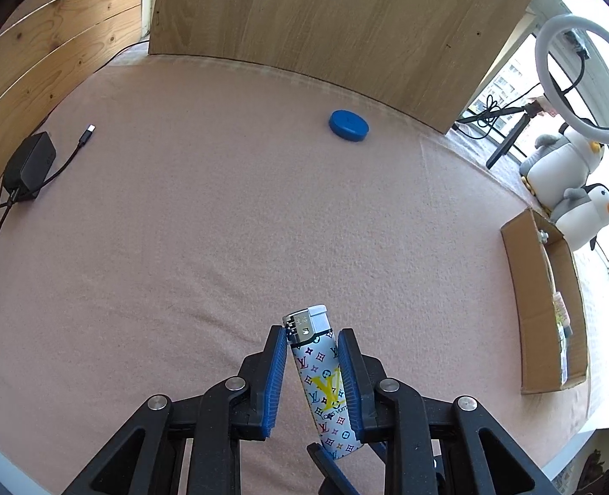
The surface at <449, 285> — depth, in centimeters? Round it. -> 25 centimeters
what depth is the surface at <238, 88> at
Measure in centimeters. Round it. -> 31 centimeters
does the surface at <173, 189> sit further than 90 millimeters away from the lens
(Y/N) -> Y
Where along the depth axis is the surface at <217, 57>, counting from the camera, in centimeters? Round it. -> 34 centimeters
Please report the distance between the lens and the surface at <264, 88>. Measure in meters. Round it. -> 0.32 meters
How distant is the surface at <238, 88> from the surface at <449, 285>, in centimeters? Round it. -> 36 centimeters
